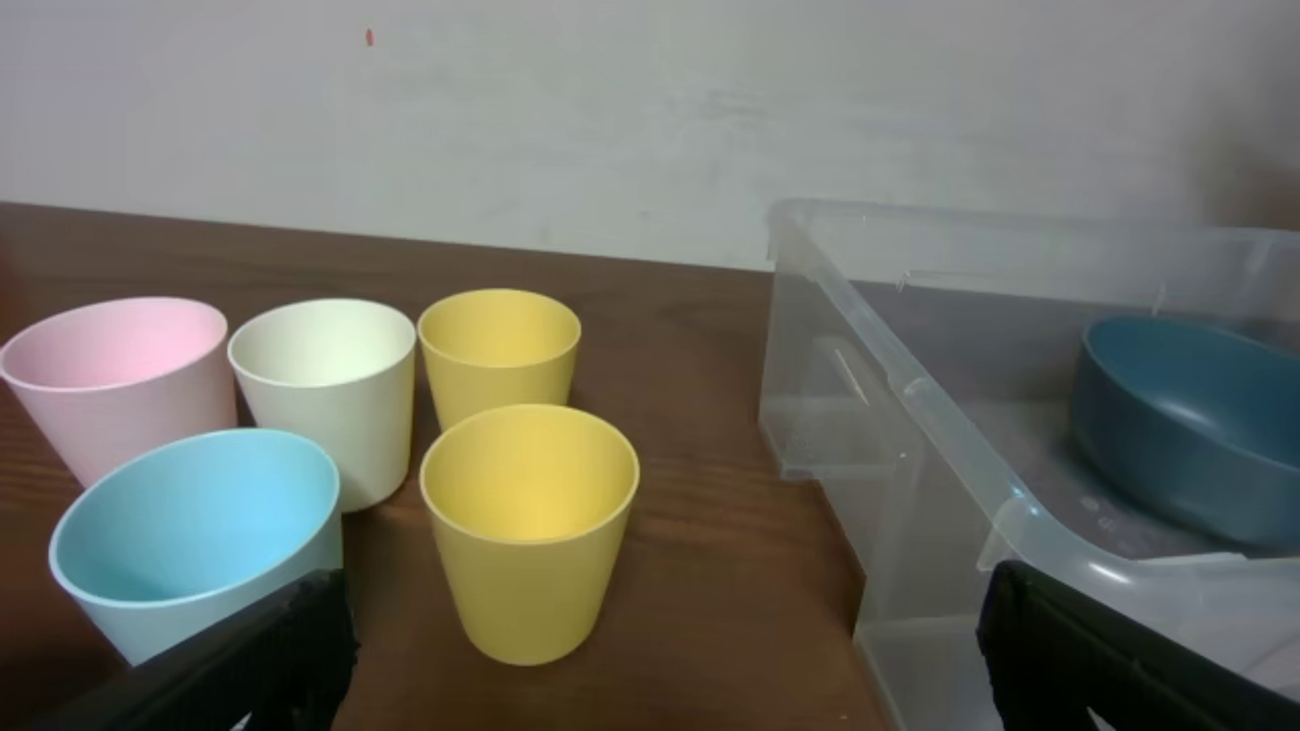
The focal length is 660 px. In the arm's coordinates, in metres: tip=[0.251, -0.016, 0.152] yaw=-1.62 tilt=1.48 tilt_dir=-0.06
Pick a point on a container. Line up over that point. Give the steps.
Container: pixel (937, 303)
Spot straight below the gripper: below the picture
Error right in the picture ≈ 0.186 m
Error up in the picture ≈ 0.307 m
Picture right, in the arm's axes = (cos(yaw), sin(yaw)) = (cos(-1.62), sin(-1.62)) = (-0.049, -0.999)
Picture up, in the arm's axes = (-sin(yaw), cos(yaw)) = (0.999, -0.049)
Move = error right · picture right + error up · picture up = 0.186 · (-0.049, -0.999) + 0.307 · (0.999, -0.049) = (0.298, -0.201) m
Target = tip + move = (0.251, -0.016) + (0.298, -0.201) = (0.549, -0.217) m
Distance to move = √(0.298² + (-0.201)²) = 0.359 m
Lined up already (within 0.02 m)? 0.359 ≥ 0.02, so no
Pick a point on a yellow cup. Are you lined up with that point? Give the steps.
Yellow cup: pixel (531, 470)
Spot straight below the gripper: below the picture
Error right in the picture ≈ -0.037 m
Error up in the picture ≈ 0.146 m
Picture right, in the arm's axes = (cos(yaw), sin(yaw)) = (cos(-1.62), sin(-1.62)) = (-0.049, -0.999)
Picture up, in the arm's axes = (-sin(yaw), cos(yaw)) = (0.999, -0.049)
Move = error right · picture right + error up · picture up = -0.037 · (-0.049, -0.999) + 0.146 · (0.999, -0.049) = (0.148, 0.030) m
Target = tip + move = (0.251, -0.016) + (0.148, 0.030) = (0.399, 0.014) m
Distance to move = √(0.148² + 0.030²) = 0.151 m
Lined up (within 0.02 m)? 0.151 ≥ 0.02, so no
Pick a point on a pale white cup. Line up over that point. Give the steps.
Pale white cup: pixel (321, 352)
Spot straight below the gripper: below the picture
Error right in the picture ≈ -0.152 m
Error up in the picture ≈ 0.216 m
Picture right, in the arm's axes = (cos(yaw), sin(yaw)) = (cos(-1.62), sin(-1.62)) = (-0.049, -0.999)
Picture up, in the arm's axes = (-sin(yaw), cos(yaw)) = (0.999, -0.049)
Move = error right · picture right + error up · picture up = -0.152 · (-0.049, -0.999) + 0.216 · (0.999, -0.049) = (0.223, 0.141) m
Target = tip + move = (0.251, -0.016) + (0.223, 0.141) = (0.474, 0.125) m
Distance to move = √(0.223² + 0.141²) = 0.264 m
Lined up already (within 0.02 m)? 0.264 ≥ 0.02, so no
